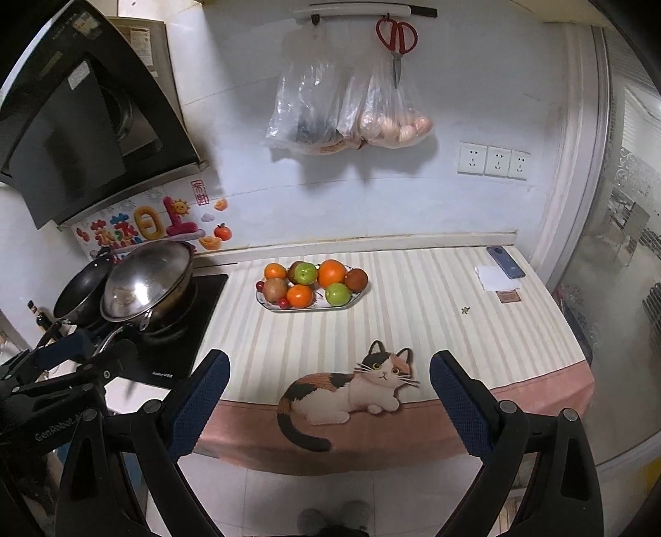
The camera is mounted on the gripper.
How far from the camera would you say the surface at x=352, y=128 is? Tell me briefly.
44.1 centimeters, roughly.

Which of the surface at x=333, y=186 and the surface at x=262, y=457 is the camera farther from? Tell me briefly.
That would be the surface at x=333, y=186.

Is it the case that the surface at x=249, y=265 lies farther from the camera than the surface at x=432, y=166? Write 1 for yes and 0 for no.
1

